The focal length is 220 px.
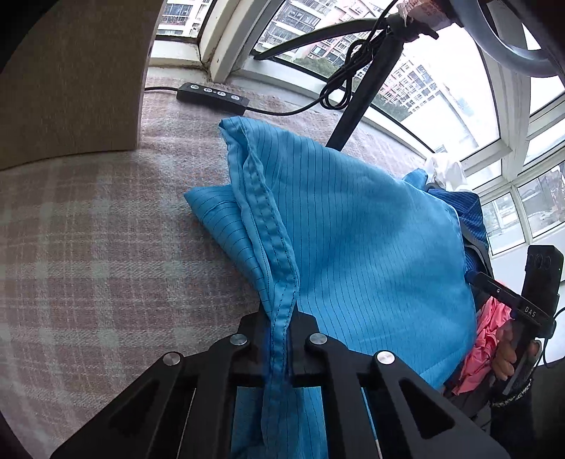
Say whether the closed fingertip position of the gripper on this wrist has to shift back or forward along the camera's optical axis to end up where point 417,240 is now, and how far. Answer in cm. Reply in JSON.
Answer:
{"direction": "forward", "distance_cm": 3.3}

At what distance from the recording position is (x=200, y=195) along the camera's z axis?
0.367 feet

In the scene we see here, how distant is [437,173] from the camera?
39.9 centimetres

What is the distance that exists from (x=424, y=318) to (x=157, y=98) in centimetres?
29.2

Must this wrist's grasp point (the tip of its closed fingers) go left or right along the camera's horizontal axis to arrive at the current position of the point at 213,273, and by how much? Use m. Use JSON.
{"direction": "left", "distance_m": 0.036}

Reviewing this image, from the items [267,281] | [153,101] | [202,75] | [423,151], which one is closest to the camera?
[267,281]

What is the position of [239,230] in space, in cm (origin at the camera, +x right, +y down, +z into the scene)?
(-1.7, -0.4, 10.2)

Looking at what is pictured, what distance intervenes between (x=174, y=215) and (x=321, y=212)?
9.0 cm

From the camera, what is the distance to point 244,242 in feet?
0.326

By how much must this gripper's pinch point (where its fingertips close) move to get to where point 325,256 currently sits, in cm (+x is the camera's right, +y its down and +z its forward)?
(3.1, -2.3, 0.5)

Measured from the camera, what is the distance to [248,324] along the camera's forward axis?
0.275 ft

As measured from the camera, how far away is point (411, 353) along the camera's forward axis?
0.428 feet

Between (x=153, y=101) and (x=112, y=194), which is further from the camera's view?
(x=153, y=101)

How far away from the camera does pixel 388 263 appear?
0.149 m

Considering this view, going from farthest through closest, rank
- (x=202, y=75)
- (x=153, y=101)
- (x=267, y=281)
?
(x=202, y=75) > (x=153, y=101) > (x=267, y=281)

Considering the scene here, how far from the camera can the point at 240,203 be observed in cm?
10.3

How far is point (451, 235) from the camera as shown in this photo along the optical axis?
7.28 inches

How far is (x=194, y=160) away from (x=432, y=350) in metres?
0.246

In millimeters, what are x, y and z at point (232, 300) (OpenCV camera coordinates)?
(-26, 36, 121)

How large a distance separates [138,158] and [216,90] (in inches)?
4.02

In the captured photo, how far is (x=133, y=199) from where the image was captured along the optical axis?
0.355ft

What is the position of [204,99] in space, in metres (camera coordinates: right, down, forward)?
(-0.064, -0.121, 0.156)

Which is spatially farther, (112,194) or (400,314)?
(400,314)

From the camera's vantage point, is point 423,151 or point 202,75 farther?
point 423,151

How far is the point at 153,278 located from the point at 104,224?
0.143 ft

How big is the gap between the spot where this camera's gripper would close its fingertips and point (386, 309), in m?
0.081

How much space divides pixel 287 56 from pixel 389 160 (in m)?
0.223
